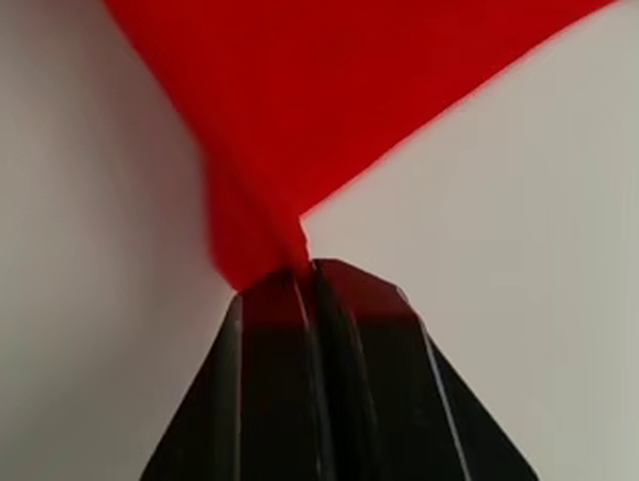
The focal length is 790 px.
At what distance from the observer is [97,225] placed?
100 millimetres

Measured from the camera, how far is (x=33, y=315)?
9.3cm

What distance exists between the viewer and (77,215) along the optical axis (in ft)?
0.324

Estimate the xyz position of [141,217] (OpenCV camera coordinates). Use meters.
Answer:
(-0.024, -0.003, 0.103)

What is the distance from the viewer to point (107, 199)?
0.331 feet

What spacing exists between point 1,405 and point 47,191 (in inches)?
1.05

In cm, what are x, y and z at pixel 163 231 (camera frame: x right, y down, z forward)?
(-2.1, -0.1, 10.5)

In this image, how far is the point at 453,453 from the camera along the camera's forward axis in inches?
2.55

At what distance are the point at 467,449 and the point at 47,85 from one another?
69mm

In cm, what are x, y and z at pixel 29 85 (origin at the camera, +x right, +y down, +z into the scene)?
(-3.7, -2.0, 9.8)

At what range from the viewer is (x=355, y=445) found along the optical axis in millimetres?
67

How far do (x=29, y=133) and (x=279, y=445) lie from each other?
56 mm

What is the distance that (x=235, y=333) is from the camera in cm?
7.6

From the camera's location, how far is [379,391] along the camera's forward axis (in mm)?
68

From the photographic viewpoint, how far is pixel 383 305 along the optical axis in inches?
3.06
